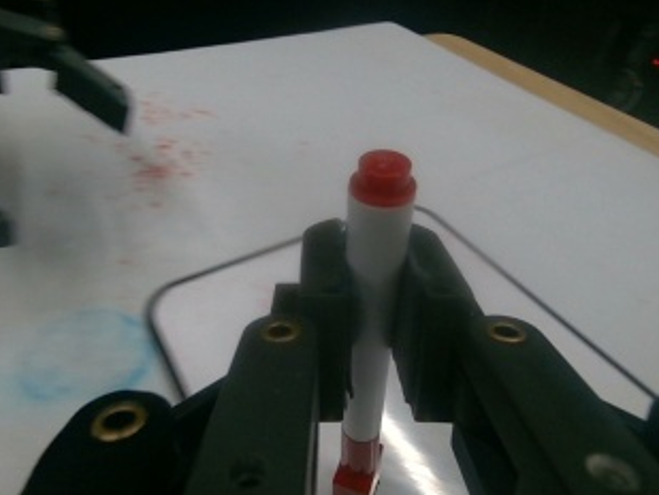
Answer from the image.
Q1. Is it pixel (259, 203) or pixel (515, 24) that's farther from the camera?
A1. Pixel (515, 24).

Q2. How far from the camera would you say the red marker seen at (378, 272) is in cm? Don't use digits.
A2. Nine centimetres.

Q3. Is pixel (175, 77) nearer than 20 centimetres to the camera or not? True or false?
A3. False.

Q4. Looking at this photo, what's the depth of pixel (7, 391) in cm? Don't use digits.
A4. Seventeen centimetres.

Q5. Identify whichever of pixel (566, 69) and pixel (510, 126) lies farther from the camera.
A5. Pixel (566, 69).

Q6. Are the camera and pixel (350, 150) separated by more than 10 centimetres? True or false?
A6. True.

